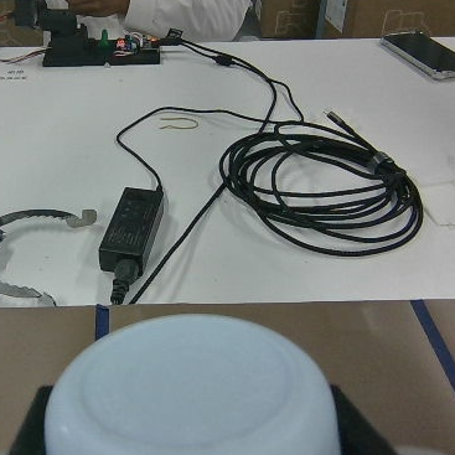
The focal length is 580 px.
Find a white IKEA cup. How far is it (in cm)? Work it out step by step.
Pixel: (187, 408)
Edges: (47, 408), (334, 408)
Apparent span = 334 − 47 = 287 px
Actual span ≈ 5.7 cm
Depth = focal length × actual span ÷ apparent span = 580 × 5.7 ÷ 287 = 11.5 cm
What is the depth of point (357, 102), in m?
0.838
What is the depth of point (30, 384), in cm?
38.8
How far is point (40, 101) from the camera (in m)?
0.868
